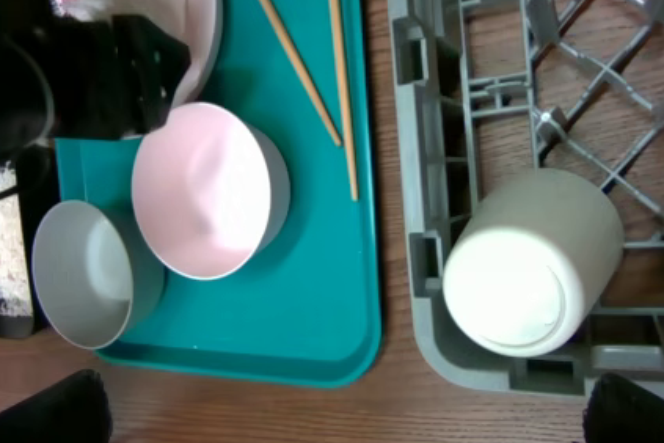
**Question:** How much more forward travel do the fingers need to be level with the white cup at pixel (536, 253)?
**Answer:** 9.9 cm.

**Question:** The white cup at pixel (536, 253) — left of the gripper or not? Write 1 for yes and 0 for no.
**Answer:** 0

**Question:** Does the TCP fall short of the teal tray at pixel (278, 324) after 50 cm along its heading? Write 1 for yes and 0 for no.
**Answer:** 0

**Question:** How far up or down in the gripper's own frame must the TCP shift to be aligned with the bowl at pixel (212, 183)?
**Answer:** Down: 6.9 cm.

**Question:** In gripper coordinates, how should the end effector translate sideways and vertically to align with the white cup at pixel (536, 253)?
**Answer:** Right: 7.2 cm, down: 2.3 cm.

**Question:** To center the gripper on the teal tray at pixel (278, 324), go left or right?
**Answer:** Left.

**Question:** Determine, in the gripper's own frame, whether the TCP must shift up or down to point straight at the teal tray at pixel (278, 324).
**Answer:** Down.

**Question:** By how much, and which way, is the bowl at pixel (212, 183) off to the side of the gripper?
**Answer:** Left: 10.3 cm.

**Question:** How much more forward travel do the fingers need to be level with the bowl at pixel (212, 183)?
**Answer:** 29.0 cm.

